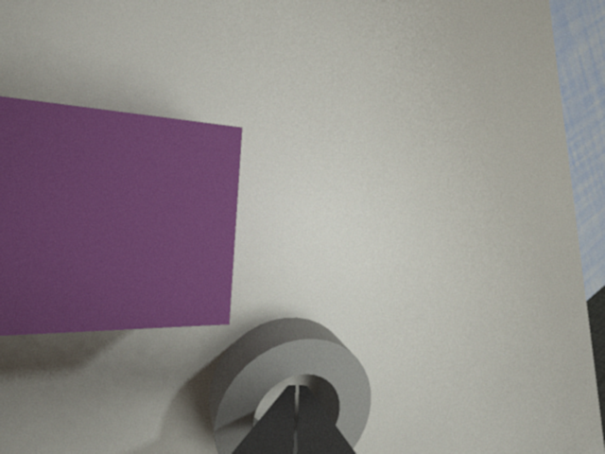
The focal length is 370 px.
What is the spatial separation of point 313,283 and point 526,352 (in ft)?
0.416

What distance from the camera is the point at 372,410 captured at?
6.49 inches

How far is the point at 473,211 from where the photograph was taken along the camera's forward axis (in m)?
0.166

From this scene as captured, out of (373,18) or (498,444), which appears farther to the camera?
(498,444)

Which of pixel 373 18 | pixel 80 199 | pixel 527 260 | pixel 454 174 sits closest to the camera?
pixel 80 199

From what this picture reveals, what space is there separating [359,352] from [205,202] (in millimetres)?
106

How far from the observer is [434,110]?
0.151m

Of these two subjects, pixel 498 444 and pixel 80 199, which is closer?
pixel 80 199

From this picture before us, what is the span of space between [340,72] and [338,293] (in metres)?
0.084

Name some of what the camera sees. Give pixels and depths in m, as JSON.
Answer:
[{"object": "cube", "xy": [113, 219], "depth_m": 0.077}]

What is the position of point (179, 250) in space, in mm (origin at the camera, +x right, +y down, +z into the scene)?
(-27, 5, 82)

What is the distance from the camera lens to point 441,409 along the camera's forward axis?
178 mm

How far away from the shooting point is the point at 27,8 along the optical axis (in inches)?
4.07

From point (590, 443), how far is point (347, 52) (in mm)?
262

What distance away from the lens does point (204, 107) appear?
12.2 centimetres

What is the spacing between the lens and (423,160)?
0.502 ft

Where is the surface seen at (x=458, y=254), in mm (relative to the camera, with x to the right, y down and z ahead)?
(70, 12, 167)

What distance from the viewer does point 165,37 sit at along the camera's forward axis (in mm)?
115
